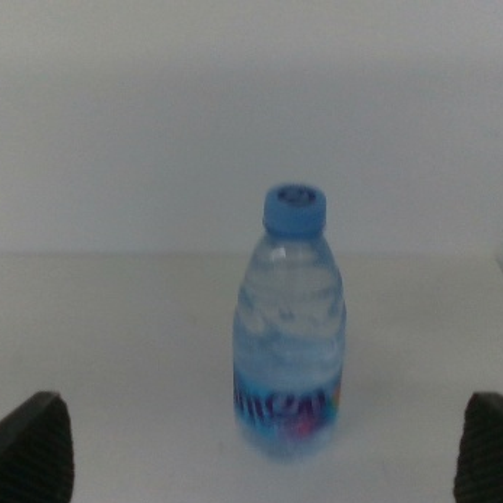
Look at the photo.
> Give me the width of the bottle, please.
A. 1.2 in
B. 2.5 in
B.
> the depth at the bottle?
A. 22.1 in
B. 14.2 in
B.
